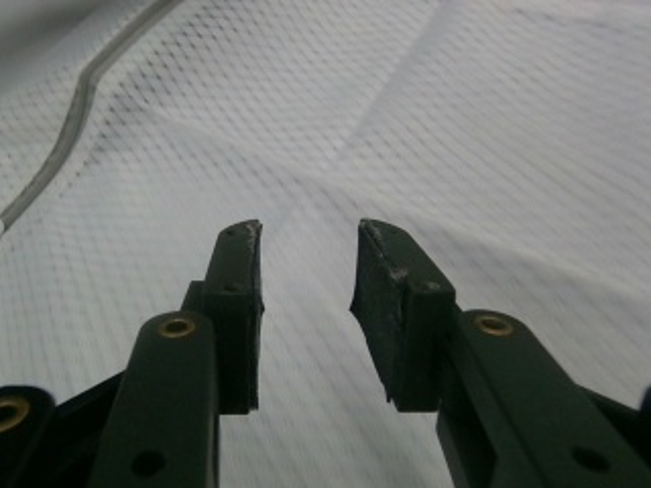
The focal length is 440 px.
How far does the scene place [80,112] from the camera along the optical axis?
23.0 centimetres

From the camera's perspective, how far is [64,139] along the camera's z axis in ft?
0.73

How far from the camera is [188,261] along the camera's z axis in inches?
6.92

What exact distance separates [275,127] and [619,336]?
0.15 metres

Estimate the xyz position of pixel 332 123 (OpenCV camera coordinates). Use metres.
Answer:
(0.003, -0.055, 0.202)

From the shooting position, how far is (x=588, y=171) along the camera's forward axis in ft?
0.56

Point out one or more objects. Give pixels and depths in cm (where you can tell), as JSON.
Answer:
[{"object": "mesh", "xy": [505, 153]}, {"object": "zipper", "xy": [72, 112], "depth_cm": 23.1}]

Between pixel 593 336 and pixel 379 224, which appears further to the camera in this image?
pixel 593 336

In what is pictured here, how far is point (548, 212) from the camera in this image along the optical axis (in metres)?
0.17

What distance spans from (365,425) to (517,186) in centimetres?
10.4

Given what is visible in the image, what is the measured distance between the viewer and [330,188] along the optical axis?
184 millimetres

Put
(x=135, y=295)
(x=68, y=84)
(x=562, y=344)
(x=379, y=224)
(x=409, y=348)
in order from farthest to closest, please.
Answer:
(x=68, y=84) → (x=135, y=295) → (x=562, y=344) → (x=379, y=224) → (x=409, y=348)

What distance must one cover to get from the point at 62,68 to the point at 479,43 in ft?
0.77

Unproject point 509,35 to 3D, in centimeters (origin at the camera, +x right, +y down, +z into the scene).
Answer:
(8.5, -9.7, 21.3)

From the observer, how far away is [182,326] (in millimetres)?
70

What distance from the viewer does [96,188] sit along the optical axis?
0.664 ft

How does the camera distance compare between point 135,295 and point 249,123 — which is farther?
point 249,123

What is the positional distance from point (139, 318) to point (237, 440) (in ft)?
0.20
